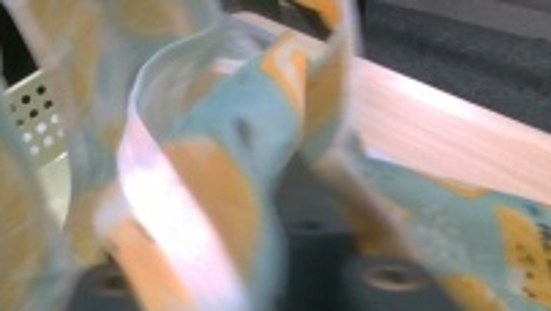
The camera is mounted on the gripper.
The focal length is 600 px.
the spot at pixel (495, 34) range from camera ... 160.4 centimetres
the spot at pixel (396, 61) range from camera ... 159.0 centimetres
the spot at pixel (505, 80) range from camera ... 147.5 centimetres
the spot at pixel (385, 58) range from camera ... 160.8 centimetres
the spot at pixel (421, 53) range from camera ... 159.7 centimetres
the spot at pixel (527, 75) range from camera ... 147.6 centimetres
